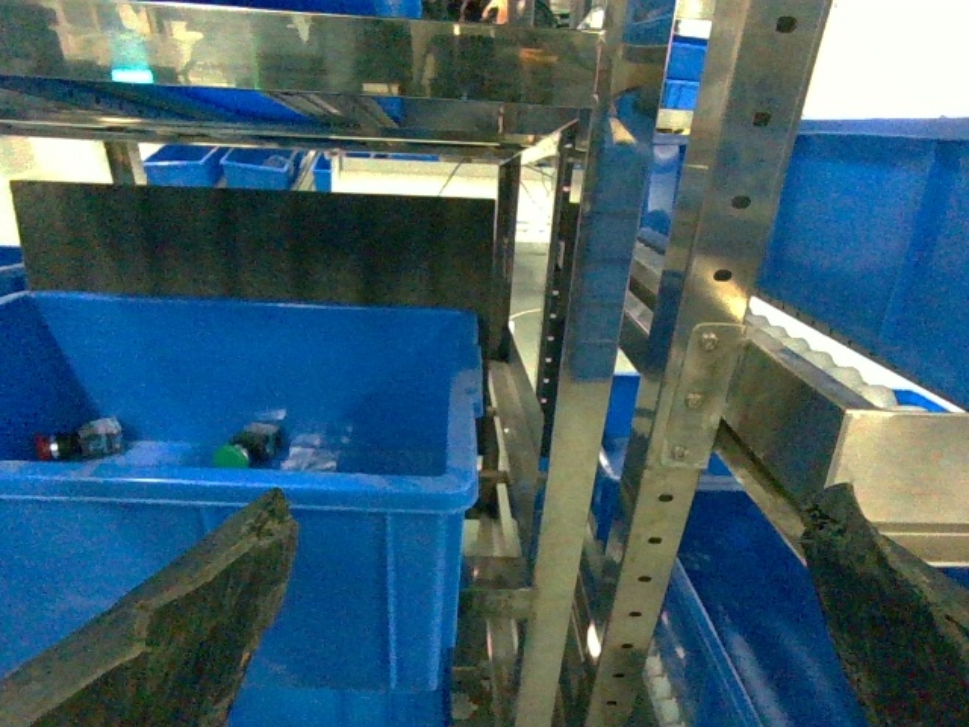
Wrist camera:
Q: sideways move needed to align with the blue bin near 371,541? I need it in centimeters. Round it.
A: 8 cm to the left
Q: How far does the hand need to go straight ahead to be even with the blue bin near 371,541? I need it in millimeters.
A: 165 mm
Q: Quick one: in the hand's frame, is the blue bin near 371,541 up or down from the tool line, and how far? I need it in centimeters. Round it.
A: 18 cm down
